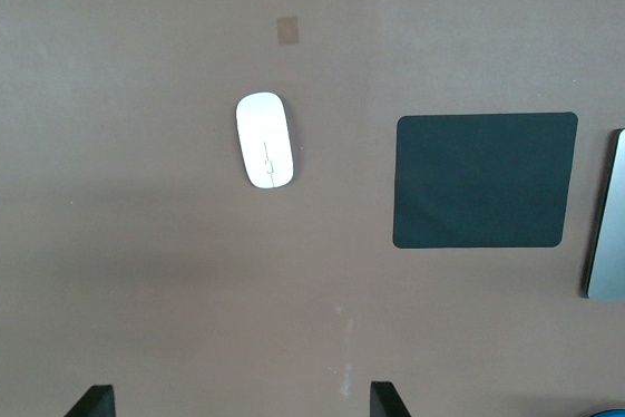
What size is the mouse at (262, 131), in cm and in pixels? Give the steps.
Physical span: about 11.3 cm
Opposite edges: (256, 92), (272, 187)
Span in pixels = sqrt((272 - 256)^2 + (187 - 92)^2) = 96 px
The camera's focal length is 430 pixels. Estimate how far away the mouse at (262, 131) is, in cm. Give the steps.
Depth = focal length * physical span / span in pixels = 430 * 11.3 / 96 = 50.6 cm
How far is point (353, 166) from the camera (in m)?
0.523
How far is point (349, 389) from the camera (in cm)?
60.3
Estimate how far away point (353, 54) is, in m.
0.490
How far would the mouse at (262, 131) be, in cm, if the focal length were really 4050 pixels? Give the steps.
Depth = focal length * physical span / span in pixels = 4050 * 11.3 / 96 = 476.7 cm
